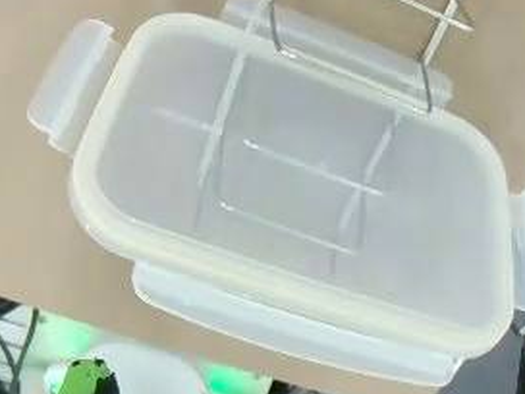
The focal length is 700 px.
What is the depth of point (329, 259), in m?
0.26
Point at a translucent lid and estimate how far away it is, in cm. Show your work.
Location: (298, 188)
Opposite edges: (95, 111), (509, 258)
Apparent size = √((509 - 95)² + (258 - 111)²) = 439 px
Actual size ≈ 18.1 cm
Distance from the camera = focal length · actual size / apparent size = 700 · 18.1 / 439 = 28.9 cm
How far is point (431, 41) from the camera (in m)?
0.36
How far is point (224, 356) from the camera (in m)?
0.47
